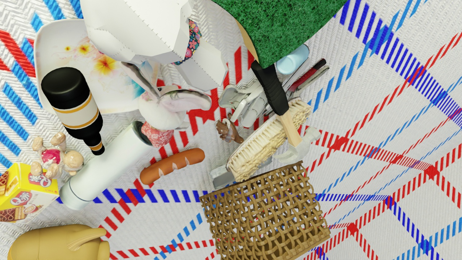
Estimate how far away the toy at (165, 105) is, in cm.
58.0
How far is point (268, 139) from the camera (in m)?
0.814
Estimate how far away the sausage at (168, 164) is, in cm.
80.1
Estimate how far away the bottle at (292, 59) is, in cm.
66.3
